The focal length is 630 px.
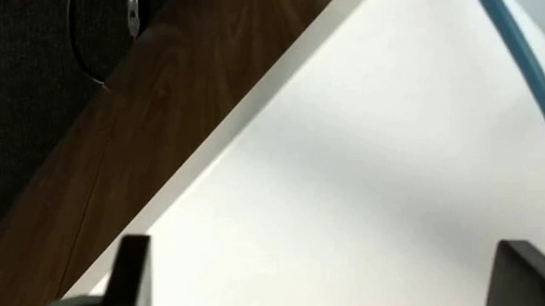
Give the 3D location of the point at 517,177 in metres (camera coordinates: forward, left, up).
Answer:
(0.358, -0.131, -0.014)

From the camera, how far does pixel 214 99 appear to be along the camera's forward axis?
0.442m

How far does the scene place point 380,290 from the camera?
39.5cm

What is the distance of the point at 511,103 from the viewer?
335 mm

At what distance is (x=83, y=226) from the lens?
537 millimetres

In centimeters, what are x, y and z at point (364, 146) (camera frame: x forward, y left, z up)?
(34.2, -4.8, 0.3)

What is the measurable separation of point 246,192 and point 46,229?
0.439 metres

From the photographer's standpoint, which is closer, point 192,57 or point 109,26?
point 192,57

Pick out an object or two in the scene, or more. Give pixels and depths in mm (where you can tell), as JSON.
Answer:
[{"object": "desk", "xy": [334, 167], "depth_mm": 346}, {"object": "blue cable", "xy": [535, 74]}]

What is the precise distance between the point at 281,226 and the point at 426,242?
86 millimetres

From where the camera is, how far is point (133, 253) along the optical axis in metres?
0.140

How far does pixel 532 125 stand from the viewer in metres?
0.342

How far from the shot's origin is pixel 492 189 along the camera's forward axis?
1.185 feet

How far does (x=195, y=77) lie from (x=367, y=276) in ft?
0.785

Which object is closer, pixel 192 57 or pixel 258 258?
pixel 258 258

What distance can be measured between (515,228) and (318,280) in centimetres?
11.5

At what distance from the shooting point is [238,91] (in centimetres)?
40.7
